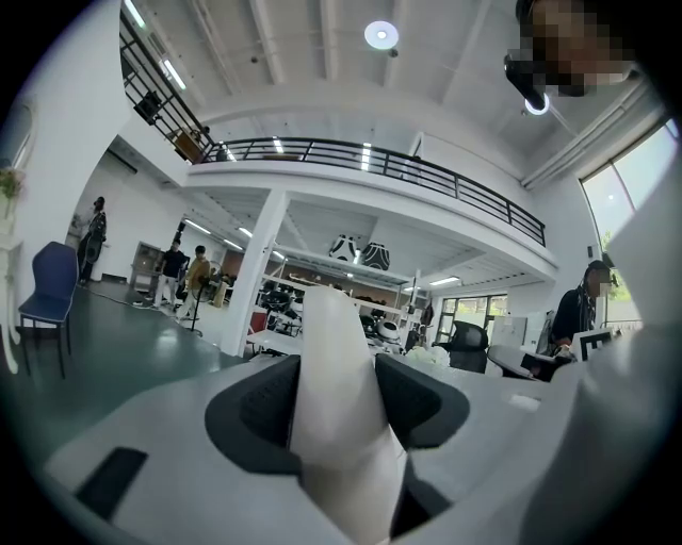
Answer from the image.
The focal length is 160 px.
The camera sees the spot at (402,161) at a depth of 7.6 feet.
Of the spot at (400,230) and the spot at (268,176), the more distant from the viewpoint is the spot at (400,230).
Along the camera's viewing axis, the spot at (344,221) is 9.8 feet out.
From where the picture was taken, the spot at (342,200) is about 6.4 feet away.
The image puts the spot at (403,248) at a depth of 10.8 feet.
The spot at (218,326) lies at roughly 10.3 feet from the camera.
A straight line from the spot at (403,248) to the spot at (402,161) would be 5.7 feet long.
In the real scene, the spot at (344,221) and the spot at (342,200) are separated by 3.4 feet, point to point.
